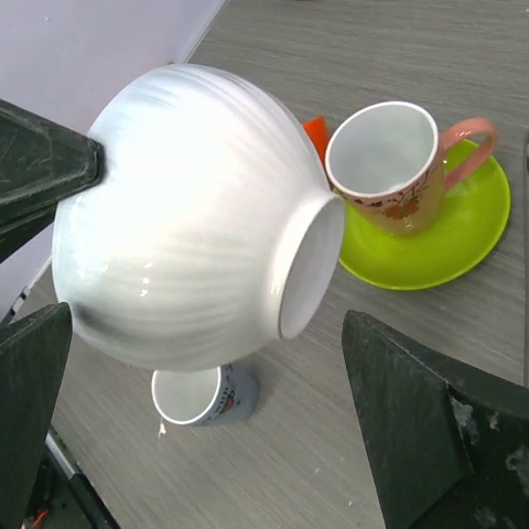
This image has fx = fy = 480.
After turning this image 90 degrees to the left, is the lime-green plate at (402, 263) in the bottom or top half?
top
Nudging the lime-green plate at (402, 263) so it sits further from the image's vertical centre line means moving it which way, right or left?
right
